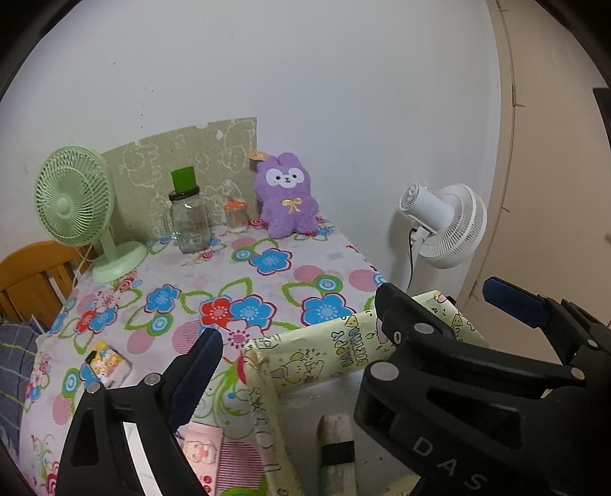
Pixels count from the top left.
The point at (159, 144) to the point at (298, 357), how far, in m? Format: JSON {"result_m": 0.587}
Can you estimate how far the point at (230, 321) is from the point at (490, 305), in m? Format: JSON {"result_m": 1.241}
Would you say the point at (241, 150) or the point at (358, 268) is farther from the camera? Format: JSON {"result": "point at (241, 150)"}
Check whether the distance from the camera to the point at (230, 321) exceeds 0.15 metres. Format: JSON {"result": true}
